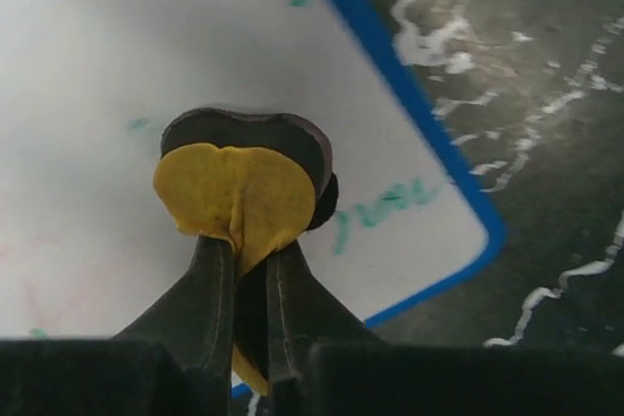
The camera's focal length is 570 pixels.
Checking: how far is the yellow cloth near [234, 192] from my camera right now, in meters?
0.115 m
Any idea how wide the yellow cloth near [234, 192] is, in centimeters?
3.0 cm
